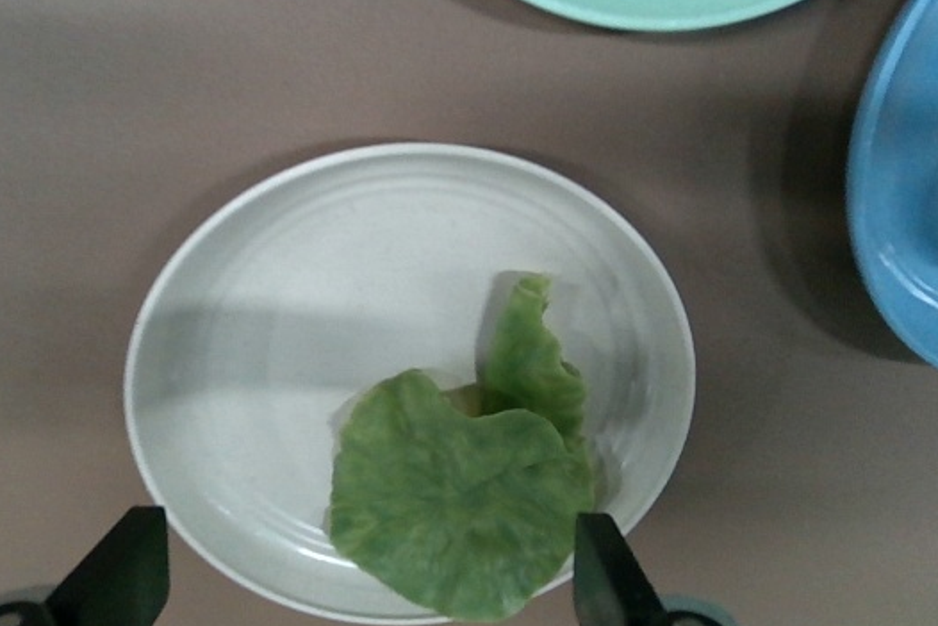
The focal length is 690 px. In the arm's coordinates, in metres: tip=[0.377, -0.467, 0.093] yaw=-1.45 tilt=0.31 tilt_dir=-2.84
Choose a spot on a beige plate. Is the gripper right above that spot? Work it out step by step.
Beige plate: pixel (270, 313)
Going straight down, the gripper lands at: (371, 351)
Offset right in the image ≈ -0.035 m
Offset up in the image ≈ 0.018 m
Image right, in the arm's axes = (cos(yaw), sin(yaw)) = (cos(-1.45), sin(-1.45)) = (0.121, -0.993)
Image up, in the arm's axes = (-sin(yaw), cos(yaw)) = (0.993, 0.121)
Move = offset right · image right + offset up · image up = -0.035 · (0.121, -0.993) + 0.018 · (0.993, 0.121) = (0.014, 0.037) m
Goal = tip + move = (0.377, -0.467) + (0.014, 0.037) = (0.391, -0.430) m
Length of the move = √(0.014² + 0.037²) = 0.040 m
Lined up (within 0.02 m)? 0.040 ≥ 0.02, so no
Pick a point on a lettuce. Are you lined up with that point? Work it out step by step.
Lettuce: pixel (464, 480)
Going straight down, the gripper lands at: (371, 351)
Offset right in the image ≈ 0.033 m
Offset up in the image ≈ -0.049 m
Image right, in the arm's axes = (cos(yaw), sin(yaw)) = (cos(-1.45), sin(-1.45)) = (0.121, -0.993)
Image up, in the arm's axes = (-sin(yaw), cos(yaw)) = (0.993, 0.121)
Move = offset right · image right + offset up · image up = 0.033 · (0.121, -0.993) + (-0.049) · (0.993, 0.121) = (-0.045, -0.039) m
Goal = tip + move = (0.377, -0.467) + (-0.045, -0.039) = (0.332, -0.506) m
Length of the move = √((-0.045)² + (-0.039)²) = 0.060 m
Lined up (within 0.02 m)? 0.060 ≥ 0.02, so no
